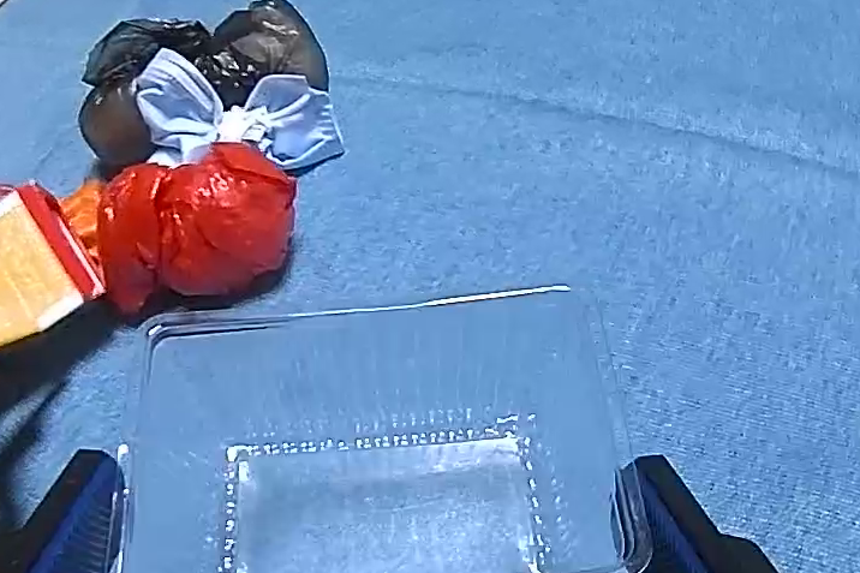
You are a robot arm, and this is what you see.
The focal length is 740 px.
**How broad is the knotted red plastic bag at (199, 230)?**
4.4cm

**Before I go further, how long is the knotted red plastic bag at (199, 230)?**
6.6cm

